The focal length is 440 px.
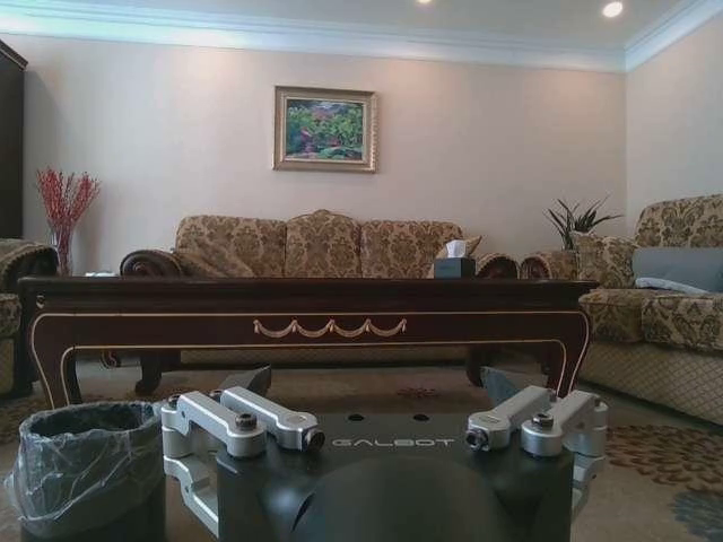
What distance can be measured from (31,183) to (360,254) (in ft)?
8.019

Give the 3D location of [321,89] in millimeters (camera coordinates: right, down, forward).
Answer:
(-268, -1431, 3424)

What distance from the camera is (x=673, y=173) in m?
3.289

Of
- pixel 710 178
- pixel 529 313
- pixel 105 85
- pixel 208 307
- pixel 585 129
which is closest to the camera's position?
pixel 208 307

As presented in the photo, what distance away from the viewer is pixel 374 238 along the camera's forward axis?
3.163 meters

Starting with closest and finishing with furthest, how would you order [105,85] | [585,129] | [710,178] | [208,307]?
[208,307]
[710,178]
[105,85]
[585,129]

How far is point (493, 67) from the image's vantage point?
11.889 ft

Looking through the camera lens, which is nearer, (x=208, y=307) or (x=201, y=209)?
(x=208, y=307)

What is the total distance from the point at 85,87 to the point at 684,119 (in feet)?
14.461

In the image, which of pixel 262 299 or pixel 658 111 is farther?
pixel 658 111

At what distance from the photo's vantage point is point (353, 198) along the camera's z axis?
3.465 meters

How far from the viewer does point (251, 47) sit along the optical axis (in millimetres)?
3391

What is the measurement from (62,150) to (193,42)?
4.138 ft

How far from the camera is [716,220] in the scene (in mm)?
2062

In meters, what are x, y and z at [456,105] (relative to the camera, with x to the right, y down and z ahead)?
(0.818, -1.366, 3.574)

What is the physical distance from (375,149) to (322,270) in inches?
45.26

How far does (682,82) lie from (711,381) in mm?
2806

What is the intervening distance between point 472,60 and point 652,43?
4.625ft

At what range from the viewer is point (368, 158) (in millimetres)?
3477

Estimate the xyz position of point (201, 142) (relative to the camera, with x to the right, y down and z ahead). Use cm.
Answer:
(-116.6, -99.2, 333.3)

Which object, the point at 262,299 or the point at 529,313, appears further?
the point at 529,313

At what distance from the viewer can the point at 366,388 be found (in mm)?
2029

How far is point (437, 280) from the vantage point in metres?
1.326
